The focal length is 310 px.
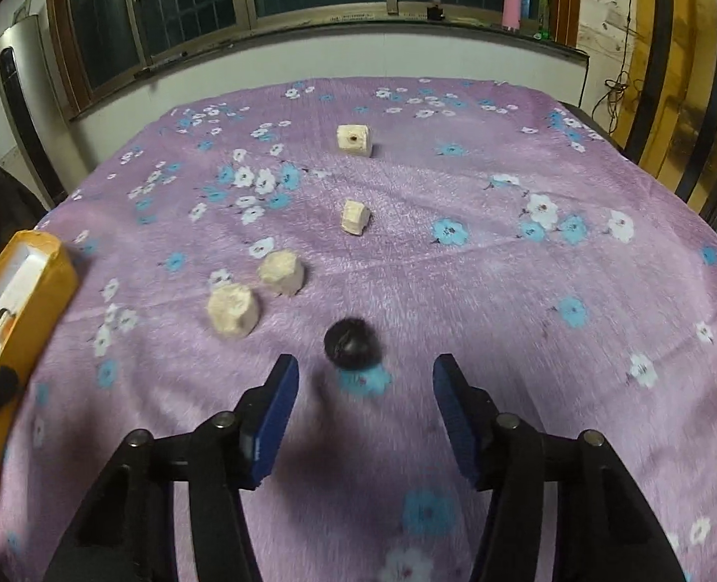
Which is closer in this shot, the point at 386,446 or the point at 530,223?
the point at 386,446

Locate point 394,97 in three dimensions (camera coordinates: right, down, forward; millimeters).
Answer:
(50, -269, 364)

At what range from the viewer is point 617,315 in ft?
0.440

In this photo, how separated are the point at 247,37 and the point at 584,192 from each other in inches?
48.72

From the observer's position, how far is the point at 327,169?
0.230 m

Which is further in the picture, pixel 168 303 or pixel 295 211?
pixel 295 211

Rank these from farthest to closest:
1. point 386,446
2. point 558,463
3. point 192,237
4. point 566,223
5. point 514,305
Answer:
1. point 192,237
2. point 566,223
3. point 514,305
4. point 386,446
5. point 558,463

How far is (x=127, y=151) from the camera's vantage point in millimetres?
383

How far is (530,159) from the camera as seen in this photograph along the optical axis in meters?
0.232

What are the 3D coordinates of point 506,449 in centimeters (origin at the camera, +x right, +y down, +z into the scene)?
(3.9, 4.2, 6.6)

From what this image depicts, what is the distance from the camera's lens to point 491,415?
0.257ft

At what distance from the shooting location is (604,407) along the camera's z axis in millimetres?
107

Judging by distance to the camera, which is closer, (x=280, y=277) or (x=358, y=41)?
(x=280, y=277)

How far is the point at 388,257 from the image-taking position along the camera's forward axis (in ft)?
0.586

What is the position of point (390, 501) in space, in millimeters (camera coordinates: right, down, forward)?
(12, 83, 100)

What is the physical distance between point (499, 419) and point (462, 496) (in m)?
0.051

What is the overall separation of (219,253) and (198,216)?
2.22 inches

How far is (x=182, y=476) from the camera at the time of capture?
0.064m

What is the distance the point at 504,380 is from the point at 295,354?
100mm

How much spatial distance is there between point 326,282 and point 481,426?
0.117 m

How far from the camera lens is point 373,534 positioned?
9.1 centimetres

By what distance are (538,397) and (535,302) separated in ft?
0.182

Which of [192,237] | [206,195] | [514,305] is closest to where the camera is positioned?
[514,305]
